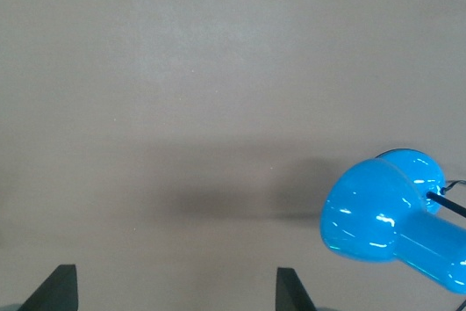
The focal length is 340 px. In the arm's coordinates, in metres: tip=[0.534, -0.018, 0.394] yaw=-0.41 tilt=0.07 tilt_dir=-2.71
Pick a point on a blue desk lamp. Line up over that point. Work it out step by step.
Blue desk lamp: at (393, 220)
Spot straight below the gripper: (204, 145)
Gap right in the image ≈ 0.180 m
Gap up in the image ≈ -0.031 m
Image right, in the arm's axes = (cos(yaw), sin(yaw)) = (cos(-0.41), sin(-0.41)) = (0.917, -0.399)
Image up, in the arm's axes = (-sin(yaw), cos(yaw)) = (0.399, 0.917)
Move = gap right × image right + gap up × image up = 0.180 × (0.917, -0.399) + (-0.031) × (0.399, 0.917) = (0.153, -0.100) m
Goal = tip + move = (0.534, -0.018) + (0.153, -0.100) = (0.687, -0.118) m
Distance to move = √(0.153² + (-0.100)²) = 0.183 m
Already lined up (within 0.02 m)? 0.183 ≥ 0.02, so no
